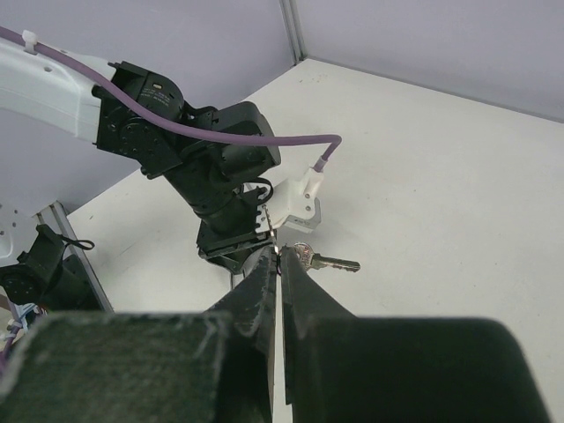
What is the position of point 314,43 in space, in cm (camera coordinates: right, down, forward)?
(8.1, -45.2, 90.4)

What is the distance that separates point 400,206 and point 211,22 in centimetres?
62.0

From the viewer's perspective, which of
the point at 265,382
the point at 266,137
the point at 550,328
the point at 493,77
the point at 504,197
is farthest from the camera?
the point at 493,77

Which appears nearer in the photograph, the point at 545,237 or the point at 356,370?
the point at 356,370

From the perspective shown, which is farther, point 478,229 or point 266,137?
point 478,229

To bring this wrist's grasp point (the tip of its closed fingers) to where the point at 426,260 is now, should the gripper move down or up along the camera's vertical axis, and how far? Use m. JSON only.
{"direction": "down", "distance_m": 0.042}

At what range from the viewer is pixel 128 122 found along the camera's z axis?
29.5 cm

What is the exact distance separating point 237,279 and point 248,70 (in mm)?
640

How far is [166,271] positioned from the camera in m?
0.539

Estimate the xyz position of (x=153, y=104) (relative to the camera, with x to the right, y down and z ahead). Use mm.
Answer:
(-113, -96, 298)

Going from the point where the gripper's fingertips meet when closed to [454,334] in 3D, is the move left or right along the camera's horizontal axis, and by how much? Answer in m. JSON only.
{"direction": "right", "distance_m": 0.018}

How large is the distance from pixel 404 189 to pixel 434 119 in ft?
0.619

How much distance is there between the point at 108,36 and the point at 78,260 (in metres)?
0.442

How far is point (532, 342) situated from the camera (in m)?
0.352

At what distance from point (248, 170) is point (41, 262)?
326 mm

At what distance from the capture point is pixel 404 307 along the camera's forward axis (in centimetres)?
40.8

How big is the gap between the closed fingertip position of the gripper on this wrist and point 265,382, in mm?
90

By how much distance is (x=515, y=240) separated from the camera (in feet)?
1.413

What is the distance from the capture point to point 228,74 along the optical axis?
2.899ft

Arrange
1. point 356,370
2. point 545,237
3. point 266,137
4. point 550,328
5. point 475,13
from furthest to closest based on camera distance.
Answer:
point 475,13 > point 545,237 > point 550,328 > point 266,137 > point 356,370

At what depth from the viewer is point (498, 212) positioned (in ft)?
1.520

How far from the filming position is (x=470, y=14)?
1.875 feet

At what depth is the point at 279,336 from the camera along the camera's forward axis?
0.279 ft

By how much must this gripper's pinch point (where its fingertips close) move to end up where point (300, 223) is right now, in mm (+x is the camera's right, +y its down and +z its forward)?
(22, -7, 254)

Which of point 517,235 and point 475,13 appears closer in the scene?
point 517,235

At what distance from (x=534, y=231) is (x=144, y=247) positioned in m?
0.582

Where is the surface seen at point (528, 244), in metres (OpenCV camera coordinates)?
(0.305, 0.038, 0.423)
